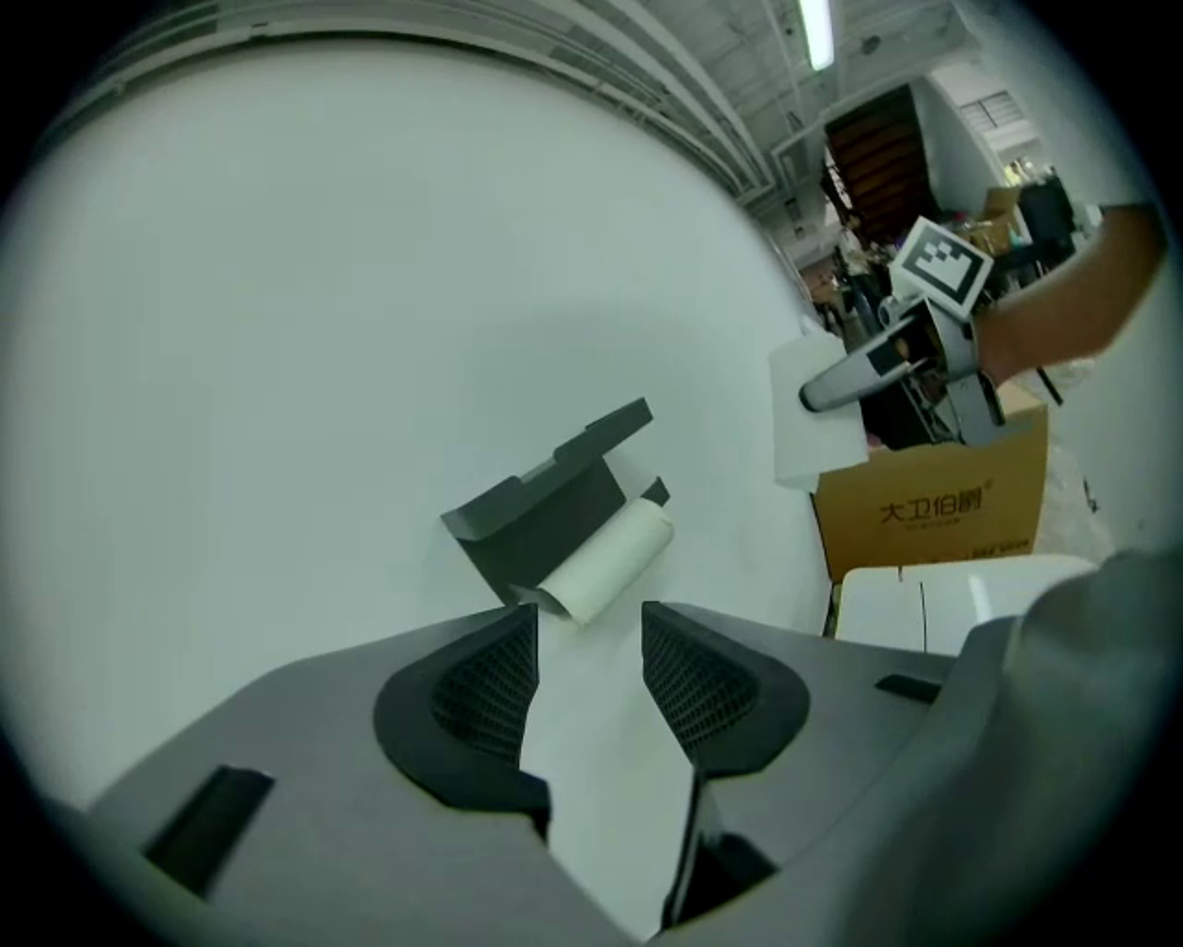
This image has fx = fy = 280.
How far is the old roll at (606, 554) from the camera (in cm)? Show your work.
Real size ~ 5.3 cm
Edges: (590, 537), (632, 581)
Size in the image = sqrt((632 - 590)**2 + (581 - 537)**2) = 61 px
Depth = focal length * real size / size in the image = 280 * 5.3 / 61 = 24.3 cm
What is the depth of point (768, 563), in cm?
56.3
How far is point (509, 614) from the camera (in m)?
0.08
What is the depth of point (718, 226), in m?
0.97
